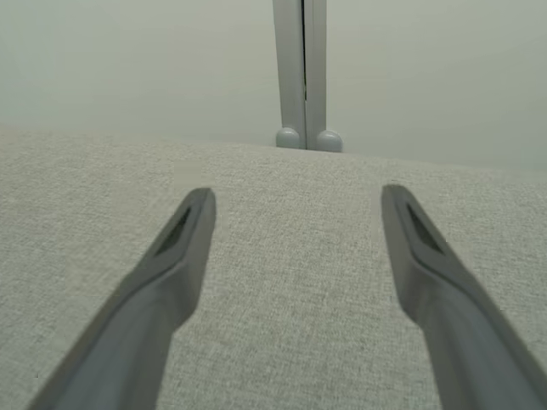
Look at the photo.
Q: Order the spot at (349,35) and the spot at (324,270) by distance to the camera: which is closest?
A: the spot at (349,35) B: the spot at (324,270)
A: B
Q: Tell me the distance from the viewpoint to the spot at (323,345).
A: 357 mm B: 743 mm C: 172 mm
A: C
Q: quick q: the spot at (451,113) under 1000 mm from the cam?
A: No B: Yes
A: B
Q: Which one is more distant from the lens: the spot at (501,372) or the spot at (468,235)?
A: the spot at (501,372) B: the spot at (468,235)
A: B
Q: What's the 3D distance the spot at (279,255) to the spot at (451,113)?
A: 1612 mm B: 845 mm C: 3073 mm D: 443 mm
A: D
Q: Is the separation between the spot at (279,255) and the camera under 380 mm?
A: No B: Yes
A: B
